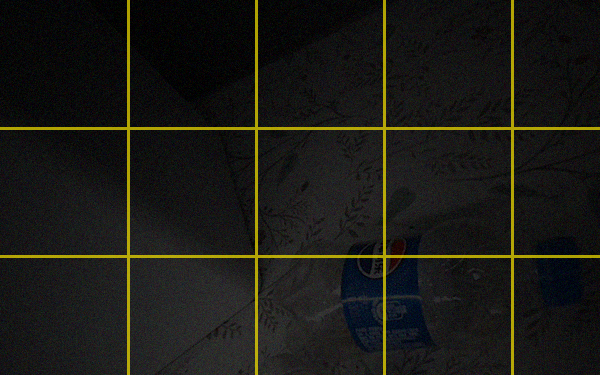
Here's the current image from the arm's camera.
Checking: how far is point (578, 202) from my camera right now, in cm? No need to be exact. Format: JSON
{"result_cm": 25}

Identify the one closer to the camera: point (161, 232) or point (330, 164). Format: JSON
{"result": "point (161, 232)"}

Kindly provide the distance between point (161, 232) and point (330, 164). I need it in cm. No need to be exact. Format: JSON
{"result_cm": 14}

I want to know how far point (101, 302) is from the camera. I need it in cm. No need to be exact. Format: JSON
{"result_cm": 32}

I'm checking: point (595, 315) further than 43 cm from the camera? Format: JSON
{"result": false}

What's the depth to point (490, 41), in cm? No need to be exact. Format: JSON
{"result_cm": 36}

